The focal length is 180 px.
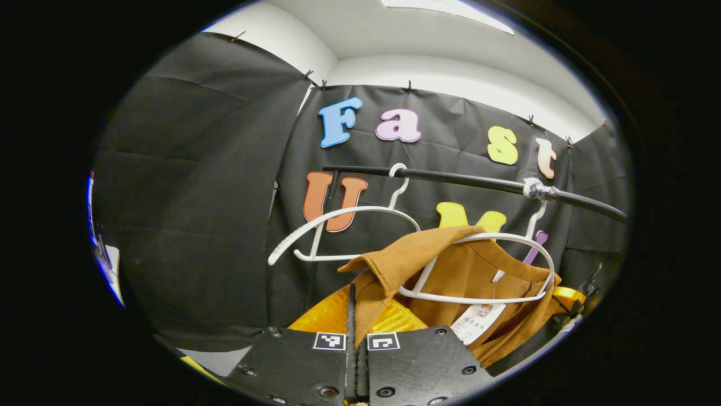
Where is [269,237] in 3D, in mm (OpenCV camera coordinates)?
(-508, 188, 873)

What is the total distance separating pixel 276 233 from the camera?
2.877 ft

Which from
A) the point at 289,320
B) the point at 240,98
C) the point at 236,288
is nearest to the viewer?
the point at 240,98

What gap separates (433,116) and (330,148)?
0.556 meters

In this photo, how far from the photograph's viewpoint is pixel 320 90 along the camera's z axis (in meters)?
0.907

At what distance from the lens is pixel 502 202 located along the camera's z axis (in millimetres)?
613

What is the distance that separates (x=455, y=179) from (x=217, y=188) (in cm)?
81.5

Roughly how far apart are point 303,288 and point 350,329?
94.4 cm

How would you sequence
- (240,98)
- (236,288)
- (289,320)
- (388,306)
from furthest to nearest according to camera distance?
(289,320) → (236,288) → (240,98) → (388,306)

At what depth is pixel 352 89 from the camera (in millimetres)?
874

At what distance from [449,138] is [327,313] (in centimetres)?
87.3

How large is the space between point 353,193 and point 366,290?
0.681 metres

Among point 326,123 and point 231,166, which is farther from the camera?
point 326,123

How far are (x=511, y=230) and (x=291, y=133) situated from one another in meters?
1.204

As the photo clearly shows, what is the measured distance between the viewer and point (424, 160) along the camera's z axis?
2.450 feet

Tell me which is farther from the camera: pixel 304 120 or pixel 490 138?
pixel 304 120

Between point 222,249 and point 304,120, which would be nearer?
point 222,249

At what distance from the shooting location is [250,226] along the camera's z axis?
731mm

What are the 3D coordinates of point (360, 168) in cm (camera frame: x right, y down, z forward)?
(-0.7, -8.7, 35.8)

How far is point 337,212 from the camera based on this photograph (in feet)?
0.738

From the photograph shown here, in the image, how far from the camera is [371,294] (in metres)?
0.114

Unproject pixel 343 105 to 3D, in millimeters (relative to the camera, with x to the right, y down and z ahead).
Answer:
(-112, -634, 853)

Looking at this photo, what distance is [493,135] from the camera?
649 mm
